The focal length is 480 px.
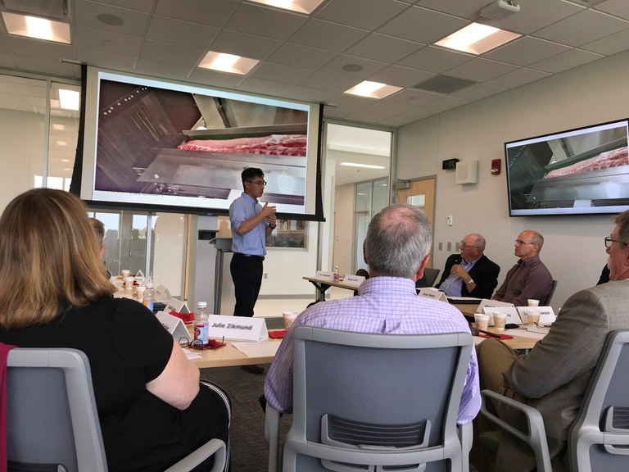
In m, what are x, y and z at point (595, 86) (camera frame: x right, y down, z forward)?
(2.91, -1.54, 5.00)

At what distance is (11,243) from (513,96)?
19.8 ft

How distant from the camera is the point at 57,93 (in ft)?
20.2

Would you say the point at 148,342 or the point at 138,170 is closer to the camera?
the point at 148,342

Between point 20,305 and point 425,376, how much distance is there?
0.92 metres

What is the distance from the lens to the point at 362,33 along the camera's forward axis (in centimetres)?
457

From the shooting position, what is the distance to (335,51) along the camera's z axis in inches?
198

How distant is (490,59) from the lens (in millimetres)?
5062

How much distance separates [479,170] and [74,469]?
244 inches

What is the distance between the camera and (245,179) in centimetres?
409

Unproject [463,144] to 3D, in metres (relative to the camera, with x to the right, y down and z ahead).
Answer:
(2.06, -1.27, 6.72)

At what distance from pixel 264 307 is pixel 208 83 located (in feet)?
10.7

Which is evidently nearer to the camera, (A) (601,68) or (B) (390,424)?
(B) (390,424)

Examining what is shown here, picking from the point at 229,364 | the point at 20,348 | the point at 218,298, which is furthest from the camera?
the point at 218,298

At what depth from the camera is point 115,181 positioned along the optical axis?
6.05m

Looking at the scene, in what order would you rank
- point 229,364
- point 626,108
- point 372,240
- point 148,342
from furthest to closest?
point 626,108 > point 229,364 > point 372,240 > point 148,342

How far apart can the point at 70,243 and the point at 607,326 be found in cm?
142

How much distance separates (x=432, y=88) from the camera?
609 centimetres

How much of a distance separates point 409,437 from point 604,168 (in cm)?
457

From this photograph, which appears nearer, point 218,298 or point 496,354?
point 496,354

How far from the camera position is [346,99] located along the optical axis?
6656 millimetres

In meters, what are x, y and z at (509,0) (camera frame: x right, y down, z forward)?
(1.55, -1.87, 3.86)

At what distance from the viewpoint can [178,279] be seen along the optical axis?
6859mm
